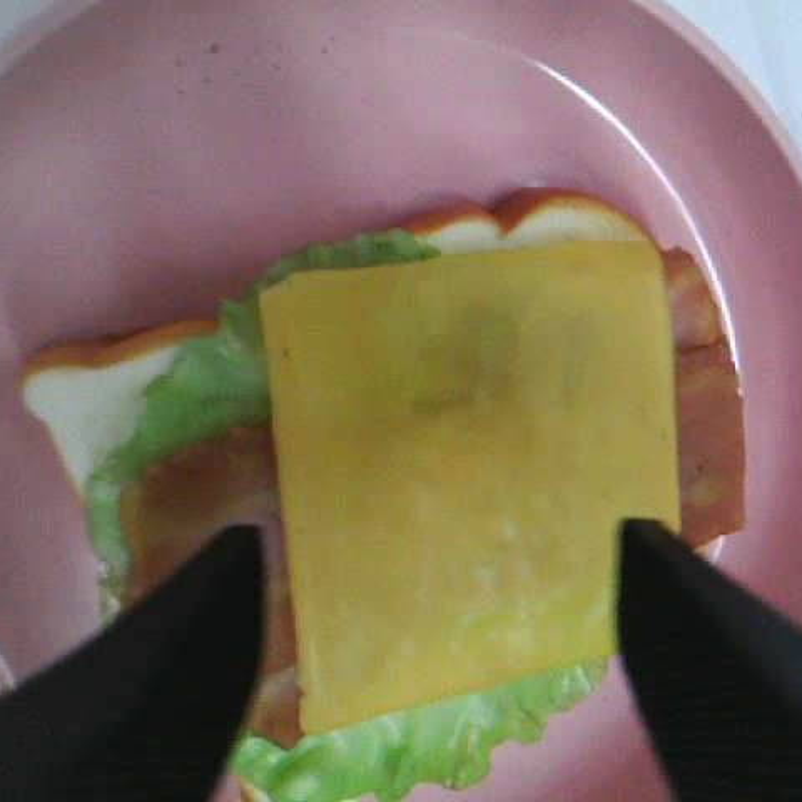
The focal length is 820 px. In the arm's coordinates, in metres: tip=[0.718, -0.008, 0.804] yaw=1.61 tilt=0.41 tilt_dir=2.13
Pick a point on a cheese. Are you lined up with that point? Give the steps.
Cheese: pixel (477, 401)
Spot straight below the gripper: (374, 511)
Gap right in the image: about 0.020 m
Gap up in the image: about 0.019 m
Image right, in the arm's axes = (cos(yaw), sin(yaw)) = (cos(1.61), sin(1.61)) = (-0.039, 0.999)
Image up, in the arm's axes = (-sin(yaw), cos(yaw)) = (-0.999, -0.039)
Move = gap right * image right + gap up * image up = 0.020 * (-0.039, 0.999) + 0.019 * (-0.999, -0.039) = (-0.020, 0.019) m
Goal = tip + move = (0.718, -0.008) + (-0.020, 0.019) = (0.698, 0.011) m
Distance to move = sqrt((-0.020)^2 + 0.019^2) = 0.028 m
Lined up (within 0.02 m)? 0.028 >= 0.02, so no
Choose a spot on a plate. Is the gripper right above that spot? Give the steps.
Plate: pixel (157, 146)
Spot straight below the gripper: (374, 511)
Gap right in the image: about -0.033 m
Gap up in the image: about 0.065 m
Image right, in the arm's axes = (cos(yaw), sin(yaw)) = (cos(1.61), sin(1.61)) = (-0.039, 0.999)
Image up, in the arm's axes = (-sin(yaw), cos(yaw)) = (-0.999, -0.039)
Move = gap right * image right + gap up * image up = -0.033 * (-0.039, 0.999) + 0.065 * (-0.999, -0.039) = (-0.064, -0.036) m
Goal = tip + move = (0.718, -0.008) + (-0.064, -0.036) = (0.654, -0.044) m
Distance to move = sqrt((-0.064)^2 + (-0.036)^2) = 0.073 m
Lined up (within 0.02 m)? 0.073 >= 0.02, so no
